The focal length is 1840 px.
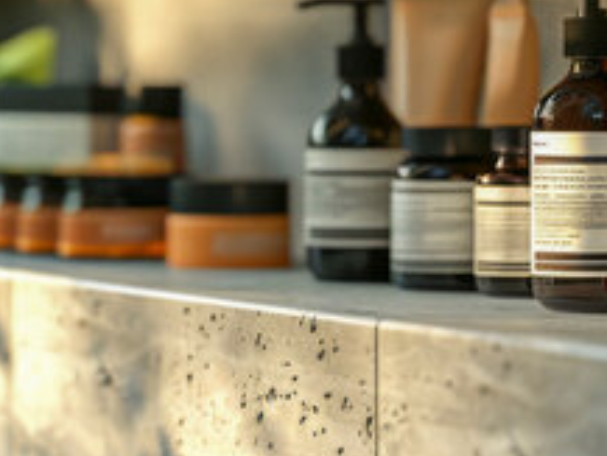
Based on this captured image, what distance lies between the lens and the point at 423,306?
120 cm

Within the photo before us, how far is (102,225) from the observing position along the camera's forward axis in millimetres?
1609

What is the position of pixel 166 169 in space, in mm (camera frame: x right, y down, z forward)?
(-126, -55, 1714)

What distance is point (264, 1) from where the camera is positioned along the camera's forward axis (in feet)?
5.76

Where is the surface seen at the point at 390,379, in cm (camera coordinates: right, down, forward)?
(5, 9, 111)

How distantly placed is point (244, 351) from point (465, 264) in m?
0.18

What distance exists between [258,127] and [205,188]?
0.26 m

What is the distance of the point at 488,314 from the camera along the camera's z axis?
1.14 meters

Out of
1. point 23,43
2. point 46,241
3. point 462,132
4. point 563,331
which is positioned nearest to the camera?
point 563,331

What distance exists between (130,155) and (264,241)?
0.78 ft

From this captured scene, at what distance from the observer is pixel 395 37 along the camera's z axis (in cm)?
146

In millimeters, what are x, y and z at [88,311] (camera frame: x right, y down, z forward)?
(-159, 62, 1386)

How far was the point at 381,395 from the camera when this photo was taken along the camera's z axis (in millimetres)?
1117

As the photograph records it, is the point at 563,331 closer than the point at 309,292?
Yes

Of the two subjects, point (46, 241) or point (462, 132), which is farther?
point (46, 241)

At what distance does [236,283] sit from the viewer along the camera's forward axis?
4.52ft

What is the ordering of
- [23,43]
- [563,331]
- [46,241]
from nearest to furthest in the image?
[563,331], [46,241], [23,43]

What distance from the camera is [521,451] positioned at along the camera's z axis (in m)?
1.00

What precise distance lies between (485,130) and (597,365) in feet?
1.22

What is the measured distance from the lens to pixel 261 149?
1.76 metres

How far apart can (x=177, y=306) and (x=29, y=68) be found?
2.29ft

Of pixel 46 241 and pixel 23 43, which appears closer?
pixel 46 241

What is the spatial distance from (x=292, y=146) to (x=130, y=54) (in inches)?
12.8
